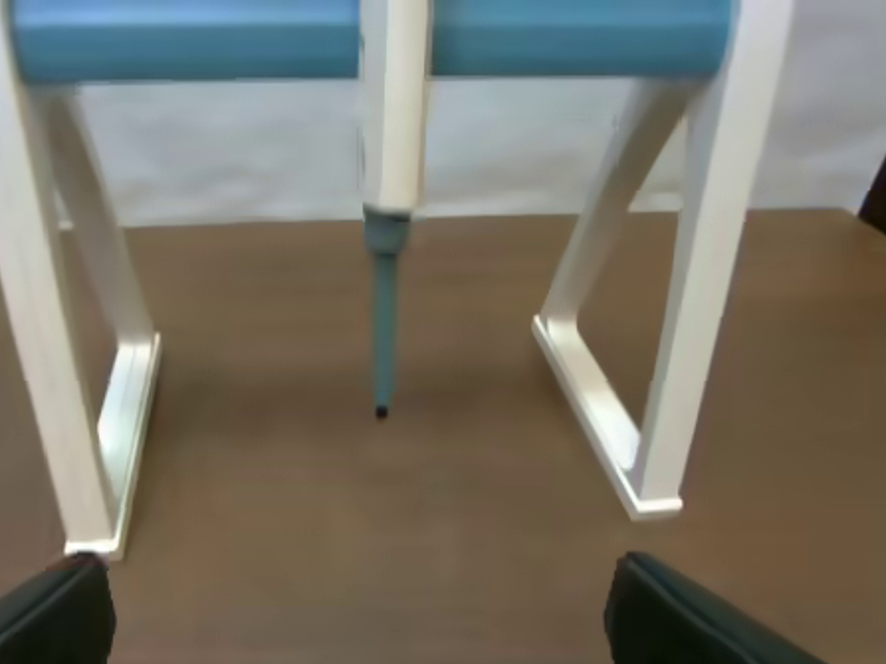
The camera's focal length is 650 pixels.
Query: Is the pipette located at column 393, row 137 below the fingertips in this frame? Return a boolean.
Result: False
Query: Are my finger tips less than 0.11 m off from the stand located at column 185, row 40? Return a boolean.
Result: False
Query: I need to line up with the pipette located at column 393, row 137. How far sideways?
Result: Right by 0.009 m
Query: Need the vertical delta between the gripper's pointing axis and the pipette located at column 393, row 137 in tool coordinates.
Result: Up by 0.038 m
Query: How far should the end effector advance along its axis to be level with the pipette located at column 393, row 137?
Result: About 0.166 m
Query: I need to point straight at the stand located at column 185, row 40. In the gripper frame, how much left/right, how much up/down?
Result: Left by 0.068 m, then up by 0.068 m
